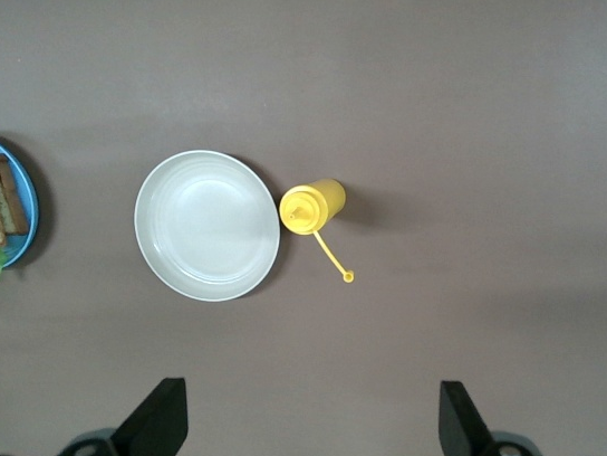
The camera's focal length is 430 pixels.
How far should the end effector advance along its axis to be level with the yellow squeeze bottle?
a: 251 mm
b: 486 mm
a

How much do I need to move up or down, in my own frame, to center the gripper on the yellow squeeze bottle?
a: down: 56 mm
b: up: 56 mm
b

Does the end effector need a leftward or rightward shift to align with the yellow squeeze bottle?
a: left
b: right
a

